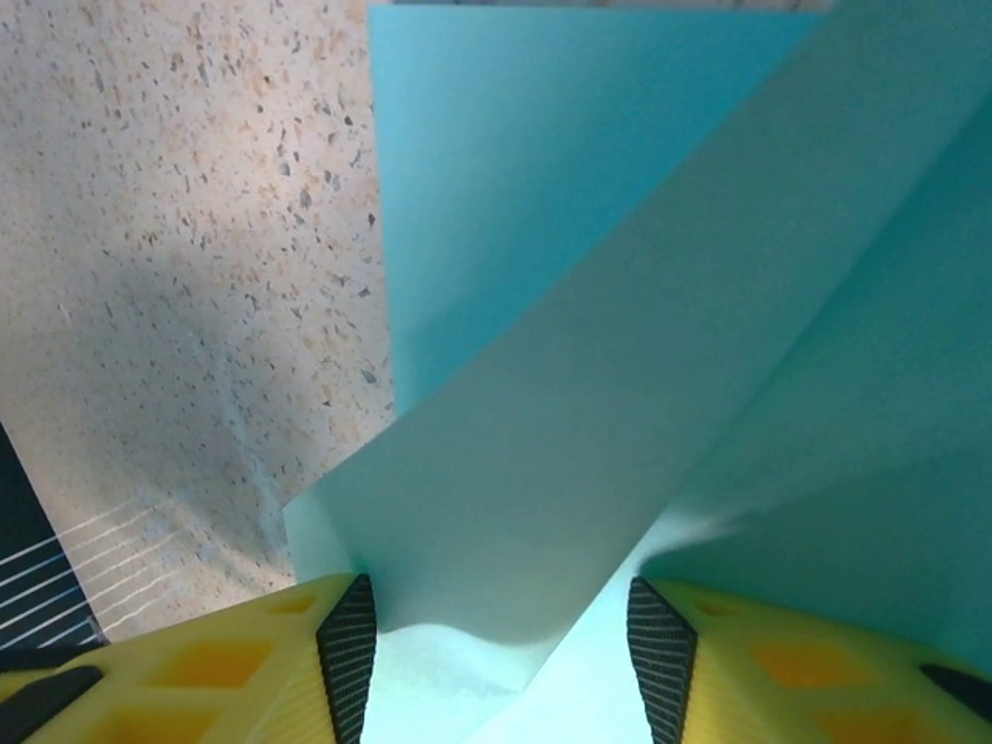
To point right at the paper at (493, 510), I need to shift two millimetres left and eighteen millimetres up.
The distance between the camera and the paper at (493, 510) comes out to eighty-six millimetres.
